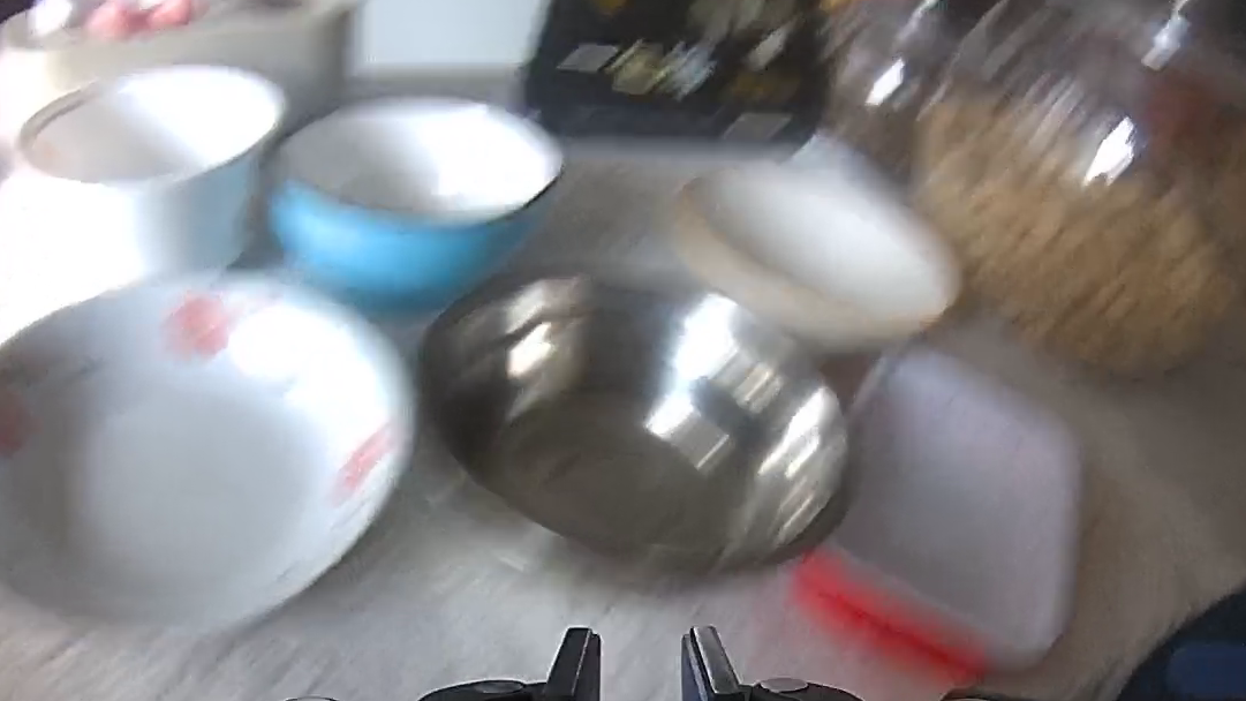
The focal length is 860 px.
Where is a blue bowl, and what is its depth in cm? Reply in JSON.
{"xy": [445, 175], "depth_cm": 45.4}
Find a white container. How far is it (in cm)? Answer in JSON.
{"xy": [99, 143], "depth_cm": 39.9}
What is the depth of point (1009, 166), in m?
0.510
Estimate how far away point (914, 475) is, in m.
0.417
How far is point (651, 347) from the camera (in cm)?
38.4
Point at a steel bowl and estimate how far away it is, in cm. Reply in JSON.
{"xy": [663, 430], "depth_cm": 39.3}
